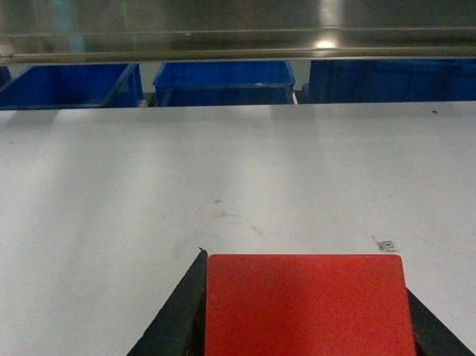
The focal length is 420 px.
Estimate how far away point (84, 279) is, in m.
0.340
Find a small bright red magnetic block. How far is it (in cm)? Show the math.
Position in the image: (309, 333)
Endpoints: (206, 334), (413, 334)
Size in the image = 413 − 206 = 207 px
Real size ≈ 3.4 cm
Depth = focal length × real size ÷ size in the image = 420 × 3.4 ÷ 207 = 6.9 cm
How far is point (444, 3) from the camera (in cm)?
42.1
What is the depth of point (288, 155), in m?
0.462
